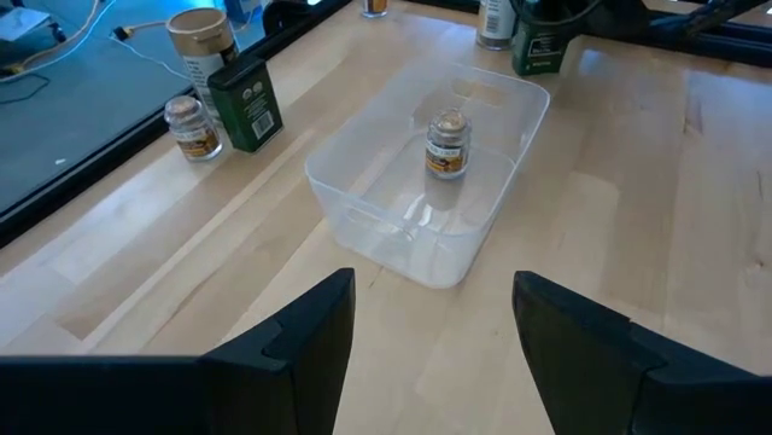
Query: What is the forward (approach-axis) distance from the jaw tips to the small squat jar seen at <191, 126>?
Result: It's 0.303 m.
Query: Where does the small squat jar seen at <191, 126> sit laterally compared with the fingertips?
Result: 0.211 m to the left or so.
